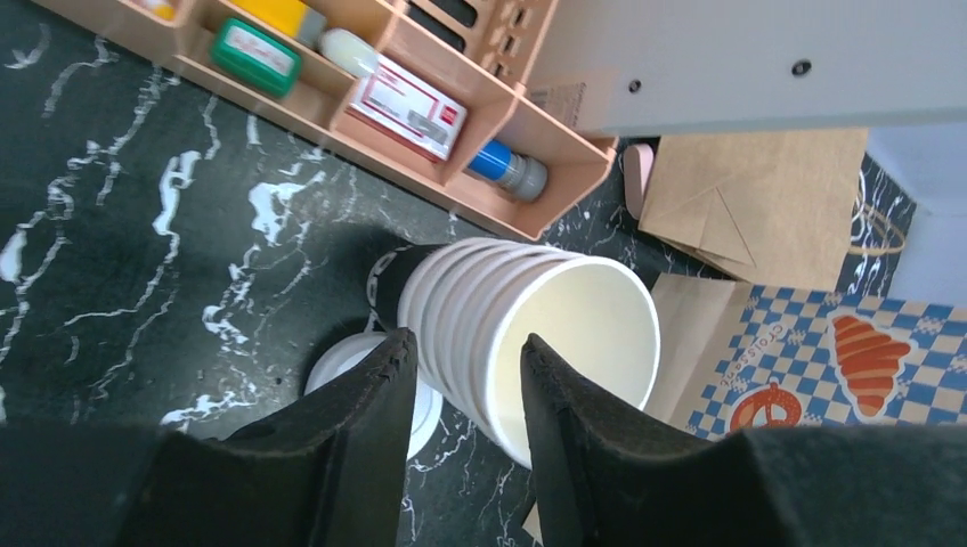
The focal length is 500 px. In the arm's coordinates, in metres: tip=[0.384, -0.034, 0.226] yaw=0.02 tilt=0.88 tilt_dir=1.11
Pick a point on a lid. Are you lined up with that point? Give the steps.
Lid: at (347, 348)
Going straight down, the gripper lands at: (317, 270)
Offset right in the picture ≈ 0.012 m
Offset up in the picture ≈ -0.049 m
Picture right, in the arm's axes = (cos(yaw), sin(yaw)) = (cos(0.02), sin(0.02)) = (1.000, 0.020)
Picture up, in the arm's axes = (-sin(yaw), cos(yaw)) = (-0.020, 1.000)
Move = offset right × picture right + offset up × picture up = 0.012 × (1.000, 0.020) + (-0.049) × (-0.020, 1.000) = (0.013, -0.049) m
Target = tip + move = (0.384, -0.034) + (0.013, -0.049) = (0.397, -0.083) m
Length of the move = √(0.013² + (-0.049)²) = 0.051 m
Lined up (within 0.02 m)? 0.051 ≥ 0.02, so no
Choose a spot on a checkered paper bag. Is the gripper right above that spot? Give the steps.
Checkered paper bag: at (783, 356)
Going straight down, the gripper lands at: (317, 270)
Offset right in the picture ≈ 0.293 m
Offset up in the picture ≈ -0.063 m
Picture right, in the arm's axes = (cos(yaw), sin(yaw)) = (cos(0.02), sin(0.02)) = (1.000, 0.020)
Picture up, in the arm's axes = (-sin(yaw), cos(yaw)) = (-0.020, 1.000)
Move = offset right × picture right + offset up × picture up = 0.293 × (1.000, 0.020) + (-0.063) × (-0.020, 1.000) = (0.294, -0.057) m
Target = tip + move = (0.384, -0.034) + (0.294, -0.057) = (0.678, -0.091) m
Length of the move = √(0.294² + (-0.057)²) = 0.299 m
Lined up (within 0.02 m)? 0.299 ≥ 0.02, so no
